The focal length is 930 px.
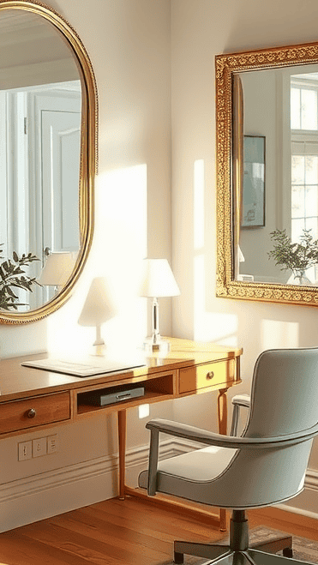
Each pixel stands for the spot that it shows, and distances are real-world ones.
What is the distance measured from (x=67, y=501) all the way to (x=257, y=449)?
1420mm

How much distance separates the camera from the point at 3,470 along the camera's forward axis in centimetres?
391

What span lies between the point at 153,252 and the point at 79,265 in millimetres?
512

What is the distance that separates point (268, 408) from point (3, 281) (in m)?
1.14

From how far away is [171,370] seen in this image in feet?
12.4

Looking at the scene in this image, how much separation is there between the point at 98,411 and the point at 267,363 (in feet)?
2.73

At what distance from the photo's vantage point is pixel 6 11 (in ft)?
12.3

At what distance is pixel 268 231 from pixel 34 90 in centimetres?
120

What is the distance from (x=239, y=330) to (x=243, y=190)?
2.14 feet

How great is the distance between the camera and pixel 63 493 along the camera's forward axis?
4.16 m

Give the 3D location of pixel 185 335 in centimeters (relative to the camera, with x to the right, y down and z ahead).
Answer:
(13, 26, 459)

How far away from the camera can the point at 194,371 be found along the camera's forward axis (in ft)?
12.7

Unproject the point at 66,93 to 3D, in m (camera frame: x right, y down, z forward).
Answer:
(-0.40, -0.82, 4.01)

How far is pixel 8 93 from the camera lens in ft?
12.3

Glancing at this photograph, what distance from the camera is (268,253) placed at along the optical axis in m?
4.15

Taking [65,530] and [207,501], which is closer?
[207,501]

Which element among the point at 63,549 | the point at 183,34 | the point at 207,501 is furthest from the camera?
the point at 183,34

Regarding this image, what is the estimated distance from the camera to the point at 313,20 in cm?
393

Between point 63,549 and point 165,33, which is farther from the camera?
point 165,33

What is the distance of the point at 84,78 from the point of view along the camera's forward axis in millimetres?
4074

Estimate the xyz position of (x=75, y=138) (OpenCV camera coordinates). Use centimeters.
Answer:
(-37, -63, 405)

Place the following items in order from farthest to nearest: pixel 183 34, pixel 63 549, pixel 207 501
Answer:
pixel 183 34
pixel 63 549
pixel 207 501

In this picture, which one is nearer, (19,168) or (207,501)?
(207,501)
